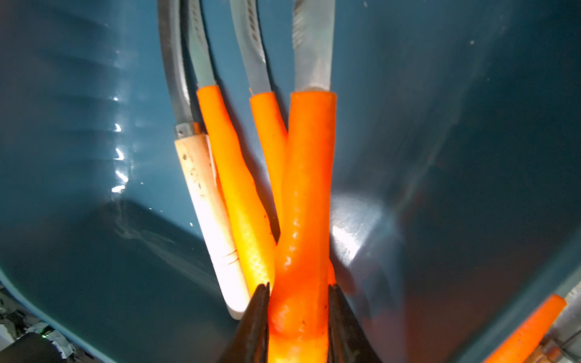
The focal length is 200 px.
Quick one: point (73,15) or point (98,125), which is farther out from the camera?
Point (98,125)
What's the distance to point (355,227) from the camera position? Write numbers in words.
Five inches
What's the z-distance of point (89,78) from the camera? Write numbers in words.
Six inches
